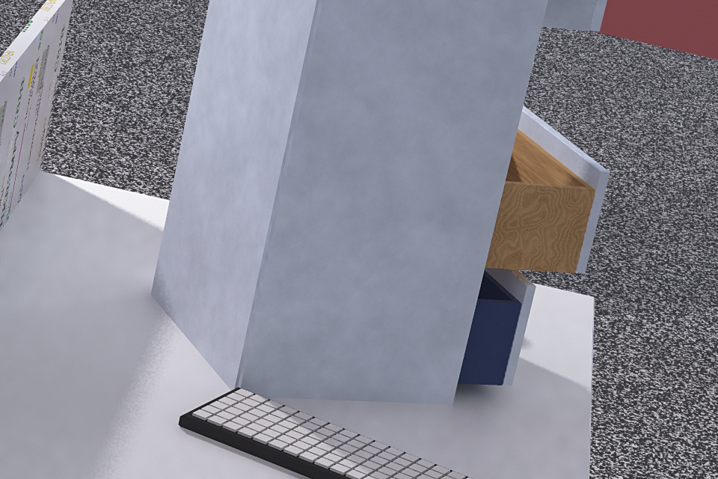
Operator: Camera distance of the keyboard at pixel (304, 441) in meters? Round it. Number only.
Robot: 3.2
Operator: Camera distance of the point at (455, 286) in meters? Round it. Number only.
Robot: 3.4
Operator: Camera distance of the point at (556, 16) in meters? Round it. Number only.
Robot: 3.4
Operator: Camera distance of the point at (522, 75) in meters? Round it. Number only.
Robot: 3.4
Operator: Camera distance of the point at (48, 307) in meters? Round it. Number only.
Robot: 3.5
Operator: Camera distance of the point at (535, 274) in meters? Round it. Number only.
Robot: 6.1
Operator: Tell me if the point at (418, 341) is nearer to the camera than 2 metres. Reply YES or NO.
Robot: NO
